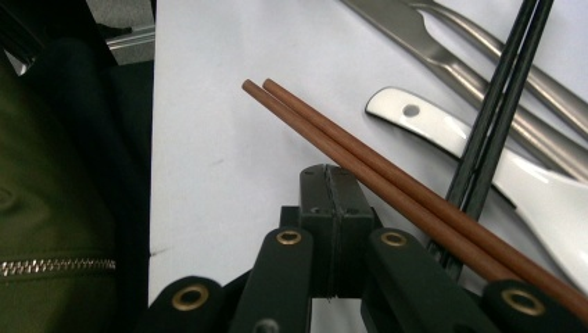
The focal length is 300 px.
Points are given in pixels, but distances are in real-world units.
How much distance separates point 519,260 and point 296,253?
53 mm

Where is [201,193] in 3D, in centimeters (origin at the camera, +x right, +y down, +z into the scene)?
(-3.8, 1.1, 12.6)

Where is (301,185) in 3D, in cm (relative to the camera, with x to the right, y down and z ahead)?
(0.2, 0.5, 8.4)

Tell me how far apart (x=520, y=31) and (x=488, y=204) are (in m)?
0.069

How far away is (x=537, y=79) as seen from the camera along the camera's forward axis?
12.8 cm

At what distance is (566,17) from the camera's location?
0.145 meters

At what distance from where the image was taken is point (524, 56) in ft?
0.367

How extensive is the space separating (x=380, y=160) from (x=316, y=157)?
47 mm

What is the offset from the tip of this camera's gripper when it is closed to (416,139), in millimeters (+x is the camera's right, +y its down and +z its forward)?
(43, -18, 14)

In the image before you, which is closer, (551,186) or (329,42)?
(551,186)

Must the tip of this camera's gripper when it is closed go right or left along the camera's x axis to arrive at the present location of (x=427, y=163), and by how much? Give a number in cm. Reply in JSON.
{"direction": "right", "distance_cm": 4.5}

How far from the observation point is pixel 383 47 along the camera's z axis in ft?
0.487

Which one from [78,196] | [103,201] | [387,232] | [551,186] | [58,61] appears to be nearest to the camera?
[387,232]

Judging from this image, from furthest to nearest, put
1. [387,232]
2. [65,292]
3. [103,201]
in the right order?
[103,201]
[65,292]
[387,232]

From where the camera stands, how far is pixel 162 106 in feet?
0.485

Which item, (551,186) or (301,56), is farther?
(301,56)

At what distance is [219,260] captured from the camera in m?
0.114

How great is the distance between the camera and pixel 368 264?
66mm

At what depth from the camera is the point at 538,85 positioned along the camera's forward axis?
0.418 ft

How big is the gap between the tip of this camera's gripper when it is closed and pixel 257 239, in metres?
0.031

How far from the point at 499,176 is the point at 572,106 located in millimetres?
55

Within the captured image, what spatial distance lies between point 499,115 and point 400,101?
0.116ft

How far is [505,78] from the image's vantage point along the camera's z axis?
0.364ft

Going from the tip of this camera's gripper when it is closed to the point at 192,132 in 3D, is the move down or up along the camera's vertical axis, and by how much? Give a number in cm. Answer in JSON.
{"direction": "up", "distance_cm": 2.2}

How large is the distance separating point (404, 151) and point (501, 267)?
0.199 ft

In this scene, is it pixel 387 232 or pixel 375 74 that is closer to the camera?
pixel 387 232

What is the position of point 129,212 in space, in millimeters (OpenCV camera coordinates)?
(-97, 27, 177)
